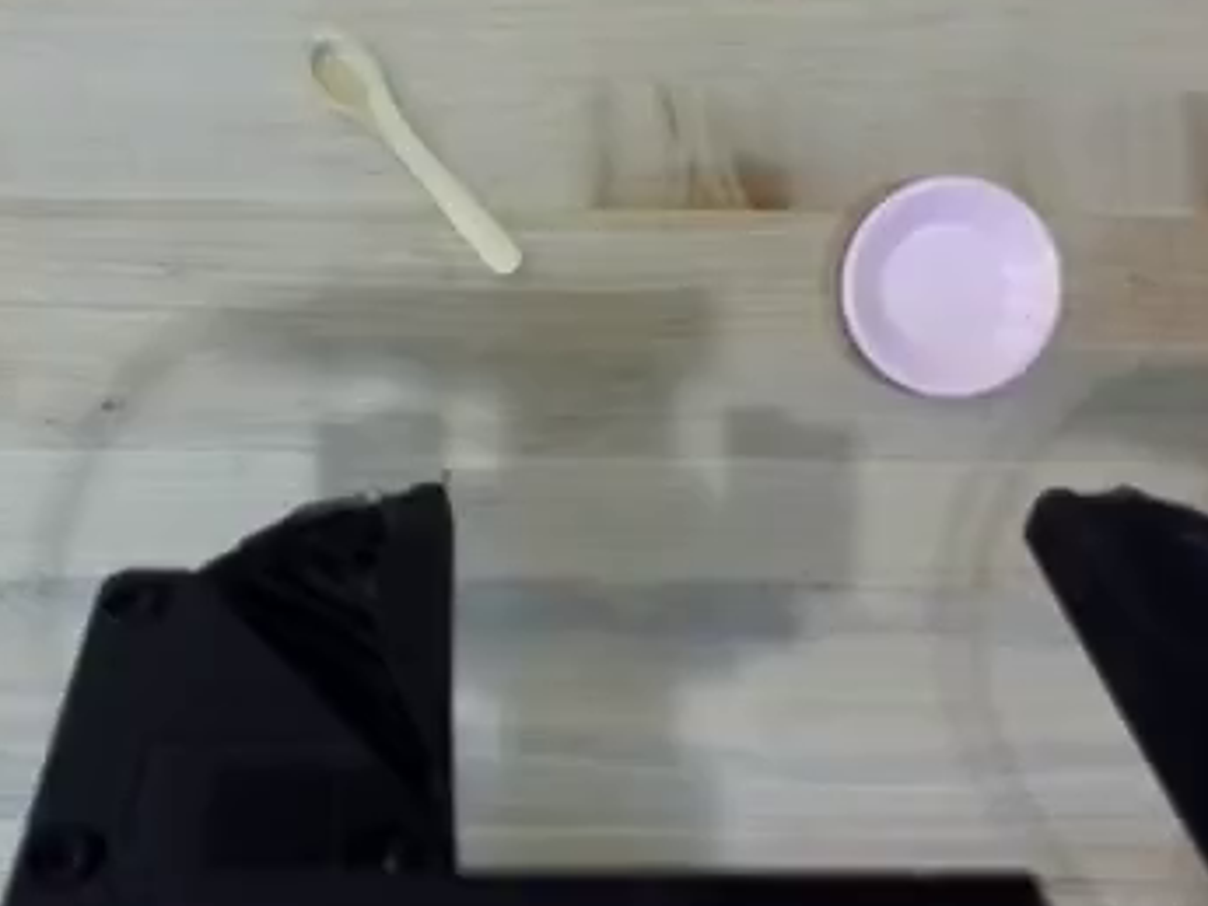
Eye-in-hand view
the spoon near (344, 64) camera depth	46 centimetres
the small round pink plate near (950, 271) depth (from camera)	46 centimetres
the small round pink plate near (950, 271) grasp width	8 centimetres
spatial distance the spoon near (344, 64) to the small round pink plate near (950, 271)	23 centimetres
